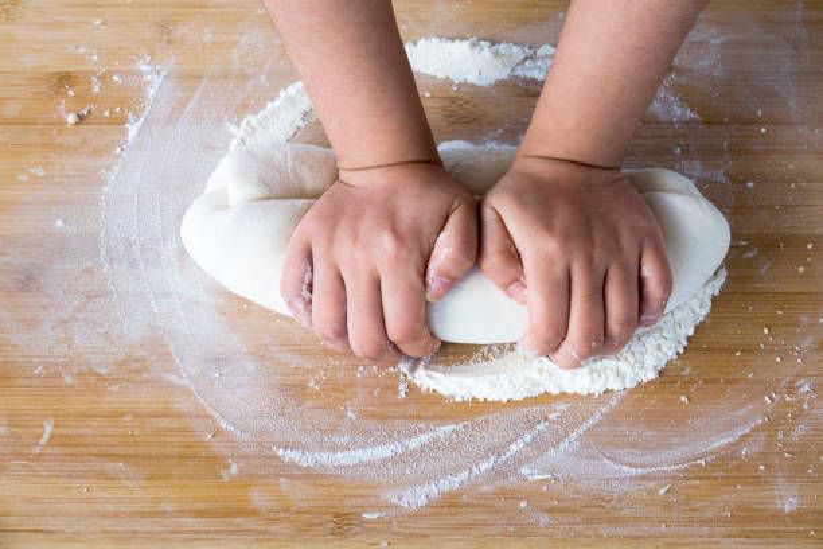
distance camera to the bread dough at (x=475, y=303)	63.6 cm
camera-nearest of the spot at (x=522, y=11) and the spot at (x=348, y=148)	The spot at (x=348, y=148)
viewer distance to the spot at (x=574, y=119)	63.4 cm
